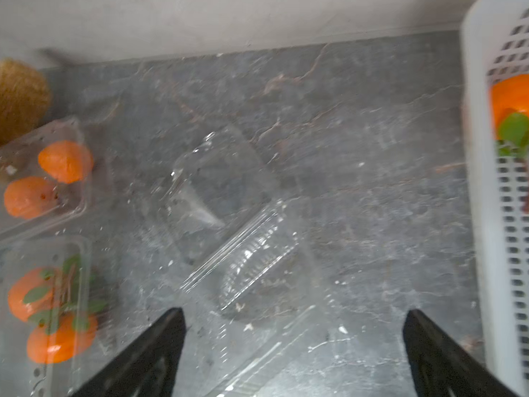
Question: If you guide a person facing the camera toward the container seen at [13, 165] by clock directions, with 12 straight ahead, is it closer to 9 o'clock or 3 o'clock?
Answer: 3 o'clock

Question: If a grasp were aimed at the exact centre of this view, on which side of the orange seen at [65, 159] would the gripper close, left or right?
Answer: right

